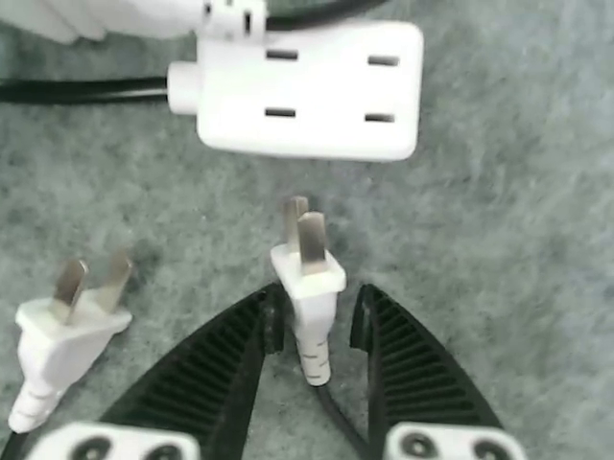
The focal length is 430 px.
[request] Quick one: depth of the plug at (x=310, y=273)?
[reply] Looking through the camera, the plug at (x=310, y=273) is about 10.3 cm away.
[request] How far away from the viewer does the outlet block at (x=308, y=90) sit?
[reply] The image puts the outlet block at (x=308, y=90) at a depth of 9.4 cm.
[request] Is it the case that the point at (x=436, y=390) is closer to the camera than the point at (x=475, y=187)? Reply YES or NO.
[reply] YES.
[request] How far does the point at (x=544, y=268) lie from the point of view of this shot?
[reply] The point at (x=544, y=268) lies at roughly 13.3 cm from the camera.
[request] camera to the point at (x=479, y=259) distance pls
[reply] Measured from the camera, the point at (x=479, y=259) is 12.9 cm away.
